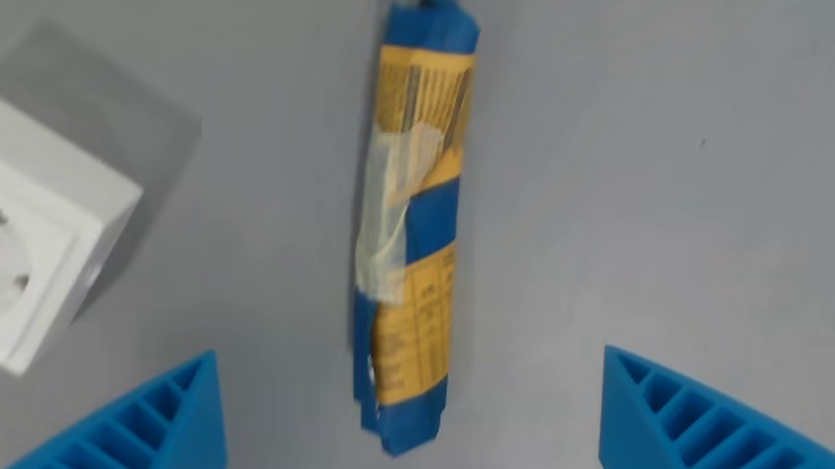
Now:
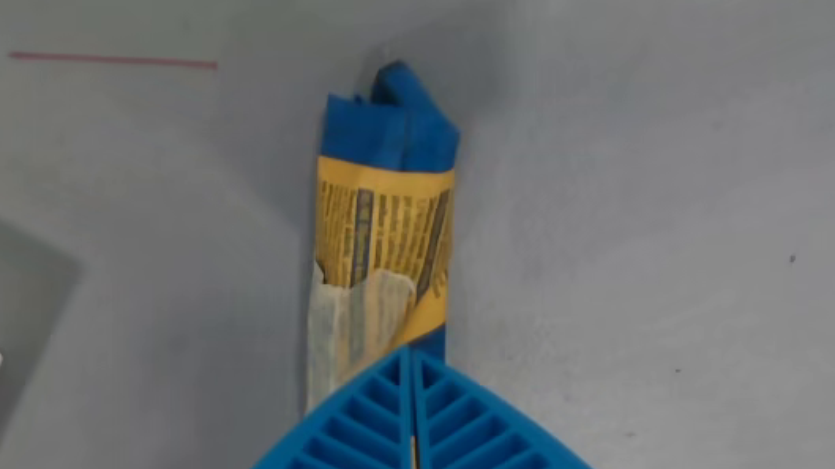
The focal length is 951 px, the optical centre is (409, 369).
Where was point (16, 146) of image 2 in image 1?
[166, 34]
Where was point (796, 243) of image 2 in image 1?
[709, 130]
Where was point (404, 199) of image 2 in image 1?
[441, 73]
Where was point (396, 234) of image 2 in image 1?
[434, 97]
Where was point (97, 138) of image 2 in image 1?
[223, 30]
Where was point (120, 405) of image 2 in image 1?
[222, 232]
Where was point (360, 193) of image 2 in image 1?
[412, 67]
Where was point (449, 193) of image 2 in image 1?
[470, 71]
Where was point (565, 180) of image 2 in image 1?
[549, 76]
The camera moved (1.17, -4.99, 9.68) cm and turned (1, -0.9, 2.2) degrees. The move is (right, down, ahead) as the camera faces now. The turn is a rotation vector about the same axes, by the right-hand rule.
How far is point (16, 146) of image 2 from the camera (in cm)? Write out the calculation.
Match in image 1: (166, 34)
Lens distortion: small
Corrected for the turn = (166, 34) rotated by (-1, 0.9, -2.2) degrees = (171, 63)
Disparity in x = 171 − 16 = 155 px
Pixels from centre = 171 − 409 = -238 px
Depth = (focal length × move right − pixels from centre × move ahead) / disparity = (951 × 1.17 − (-238) × 9.68) / 155 = (1112.67 − (-2303.84)) / 155 = 3416.51 / 155 = 22.0 cm
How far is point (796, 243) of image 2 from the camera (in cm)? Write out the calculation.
Match in image 1: (709, 130)
Lens distortion: small
Corrected for the turn = (709, 130) rotated by (-1, 0.9, -2.2) degrees = (715, 135)
Disparity in y = 135 − 243 = -108 px
Pixels from centre = 135 − 369 = -234 px
Depth = (focal length × move down − pixels from centre × move ahead) / disparity = (951 × (-4.99) − (-234) × 9.68) / (-108) = (-4745.49 − (-2265.12)) / (-108) = -2480.37 / (-108) = 23.0 cm
